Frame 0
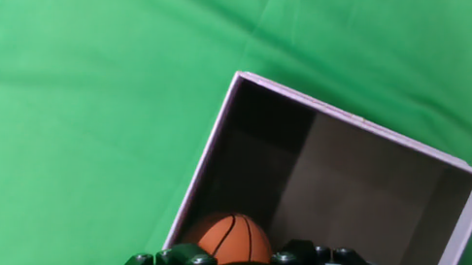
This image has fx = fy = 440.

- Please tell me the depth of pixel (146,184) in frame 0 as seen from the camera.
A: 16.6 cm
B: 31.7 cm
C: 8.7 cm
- B
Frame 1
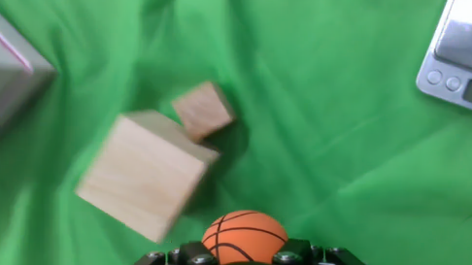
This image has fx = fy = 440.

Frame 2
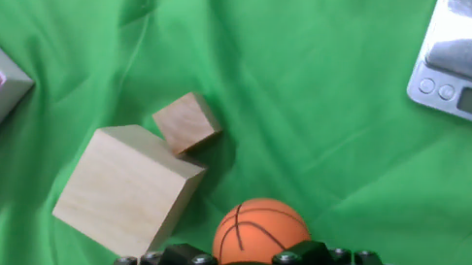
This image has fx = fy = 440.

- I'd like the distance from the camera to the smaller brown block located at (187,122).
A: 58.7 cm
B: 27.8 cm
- B
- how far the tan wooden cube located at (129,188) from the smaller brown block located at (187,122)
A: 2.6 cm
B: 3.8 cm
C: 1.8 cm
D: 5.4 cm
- D
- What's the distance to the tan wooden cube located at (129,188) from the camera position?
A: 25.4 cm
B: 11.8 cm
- A
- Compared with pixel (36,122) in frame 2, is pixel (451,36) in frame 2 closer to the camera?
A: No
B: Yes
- B
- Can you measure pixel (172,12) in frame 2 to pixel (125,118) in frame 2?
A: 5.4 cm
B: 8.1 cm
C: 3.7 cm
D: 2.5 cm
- B
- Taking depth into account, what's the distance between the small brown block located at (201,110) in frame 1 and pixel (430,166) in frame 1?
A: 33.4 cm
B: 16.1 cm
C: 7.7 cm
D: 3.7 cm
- B
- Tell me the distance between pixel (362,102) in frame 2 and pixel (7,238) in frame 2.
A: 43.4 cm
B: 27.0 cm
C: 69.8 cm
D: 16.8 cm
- B
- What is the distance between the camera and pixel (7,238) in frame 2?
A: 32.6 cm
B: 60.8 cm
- A
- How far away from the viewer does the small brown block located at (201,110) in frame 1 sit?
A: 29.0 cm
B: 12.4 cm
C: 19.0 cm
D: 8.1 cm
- A
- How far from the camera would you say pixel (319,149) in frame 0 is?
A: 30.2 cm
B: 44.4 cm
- A
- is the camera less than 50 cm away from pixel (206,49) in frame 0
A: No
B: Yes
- B
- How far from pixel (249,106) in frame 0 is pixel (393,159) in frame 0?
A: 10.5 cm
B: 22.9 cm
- A
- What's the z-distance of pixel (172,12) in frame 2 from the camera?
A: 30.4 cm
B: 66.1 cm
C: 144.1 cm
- A
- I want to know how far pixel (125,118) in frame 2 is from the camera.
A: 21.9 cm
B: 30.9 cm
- B
